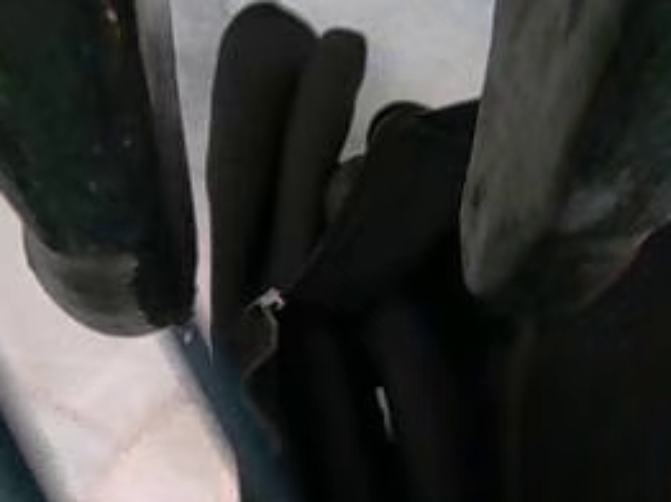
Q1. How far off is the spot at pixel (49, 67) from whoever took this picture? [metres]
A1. 0.063m

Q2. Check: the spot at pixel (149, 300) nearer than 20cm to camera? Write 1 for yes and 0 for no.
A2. 1

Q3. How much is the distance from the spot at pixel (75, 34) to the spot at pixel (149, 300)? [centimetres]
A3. 3.8cm

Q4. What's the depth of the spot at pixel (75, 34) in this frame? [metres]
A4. 0.063m

